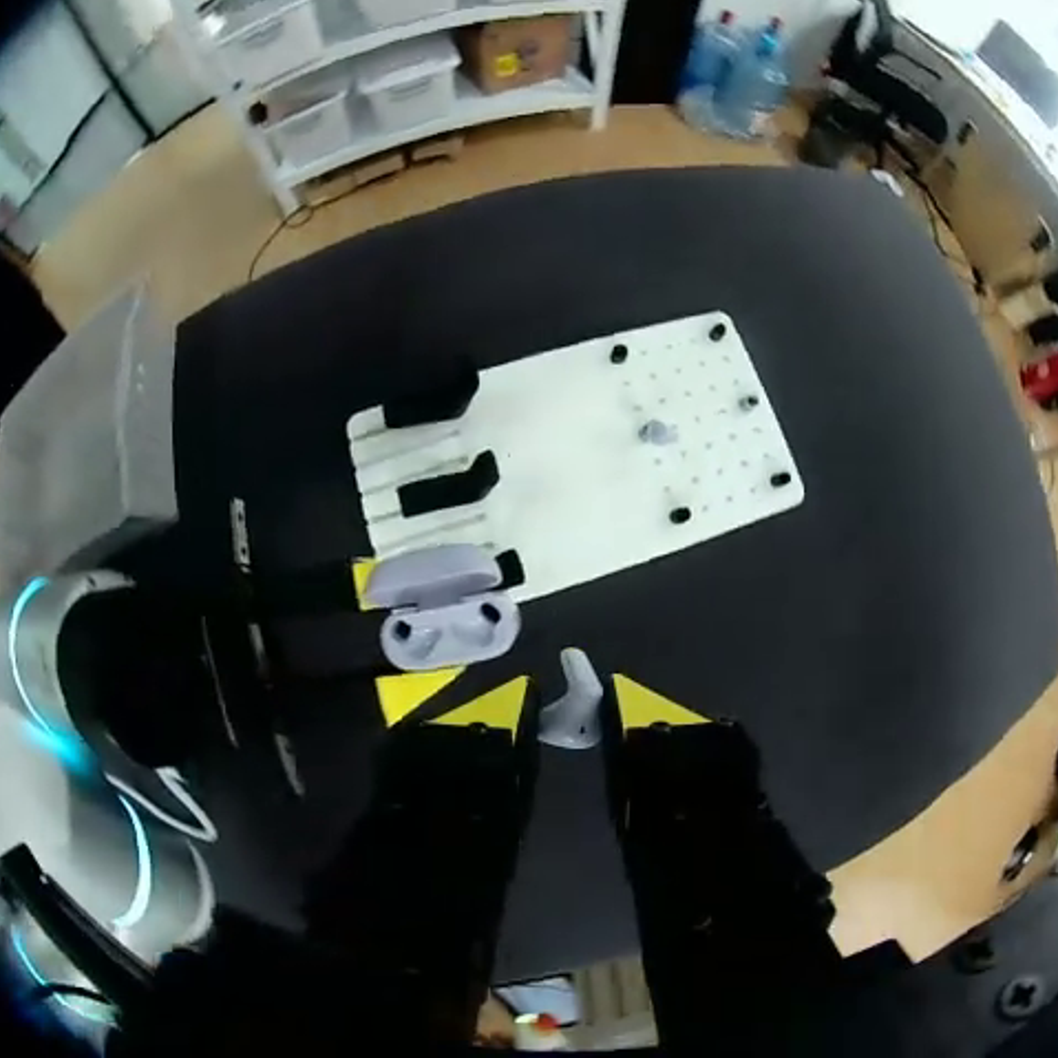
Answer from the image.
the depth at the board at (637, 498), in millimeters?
305
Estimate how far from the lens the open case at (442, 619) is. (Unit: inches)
6.1
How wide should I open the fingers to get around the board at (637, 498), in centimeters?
15.9
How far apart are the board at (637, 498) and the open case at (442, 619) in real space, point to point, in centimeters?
17.7
